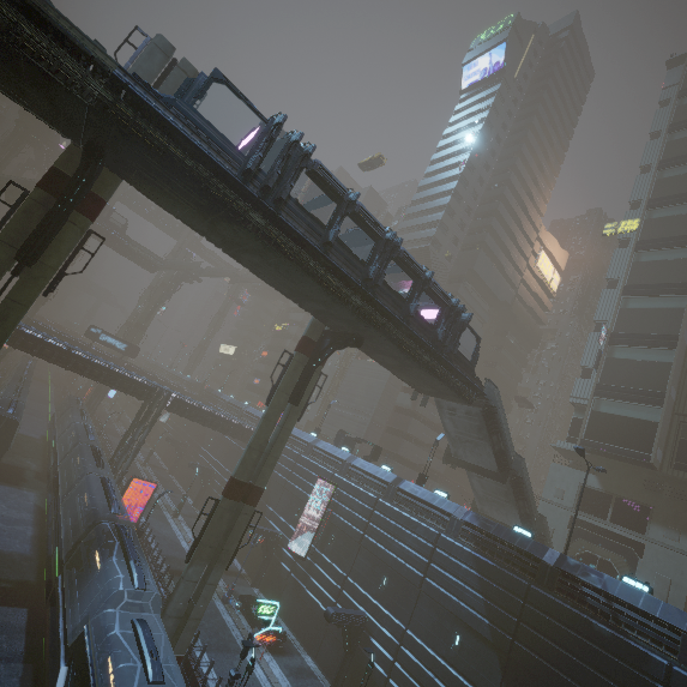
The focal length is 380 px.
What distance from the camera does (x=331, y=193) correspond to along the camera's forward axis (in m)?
16.7

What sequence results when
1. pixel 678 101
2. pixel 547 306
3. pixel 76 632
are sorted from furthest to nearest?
pixel 547 306 → pixel 678 101 → pixel 76 632

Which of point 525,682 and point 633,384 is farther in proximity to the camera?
point 633,384

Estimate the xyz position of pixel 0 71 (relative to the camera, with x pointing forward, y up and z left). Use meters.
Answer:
(12.44, 8.88, 11.18)

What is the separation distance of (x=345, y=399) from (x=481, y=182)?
135 feet

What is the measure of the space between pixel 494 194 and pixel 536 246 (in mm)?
13733

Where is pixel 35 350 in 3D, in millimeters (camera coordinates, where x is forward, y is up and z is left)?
(31661, -580, 25527)

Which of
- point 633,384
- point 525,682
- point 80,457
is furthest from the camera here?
point 633,384

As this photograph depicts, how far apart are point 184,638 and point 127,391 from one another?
2308 centimetres

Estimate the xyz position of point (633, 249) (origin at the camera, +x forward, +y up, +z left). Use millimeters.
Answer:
(43322, 10548, -32657)

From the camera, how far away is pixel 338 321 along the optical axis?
21278 mm

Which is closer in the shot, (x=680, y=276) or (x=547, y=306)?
(x=680, y=276)

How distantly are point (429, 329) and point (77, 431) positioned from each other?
39.0 m

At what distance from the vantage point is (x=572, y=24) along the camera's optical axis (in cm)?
6902

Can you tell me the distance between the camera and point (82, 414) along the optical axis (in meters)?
44.4

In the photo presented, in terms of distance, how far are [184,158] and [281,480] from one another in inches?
1320

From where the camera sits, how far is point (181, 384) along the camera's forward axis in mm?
77299

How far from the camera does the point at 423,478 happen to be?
104ft

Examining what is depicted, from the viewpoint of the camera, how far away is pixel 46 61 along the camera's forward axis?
1114cm

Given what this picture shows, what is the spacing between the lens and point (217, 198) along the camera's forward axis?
14.3 meters

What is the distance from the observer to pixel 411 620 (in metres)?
24.3

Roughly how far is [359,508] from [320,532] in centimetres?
467

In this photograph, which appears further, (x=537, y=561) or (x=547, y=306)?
(x=547, y=306)
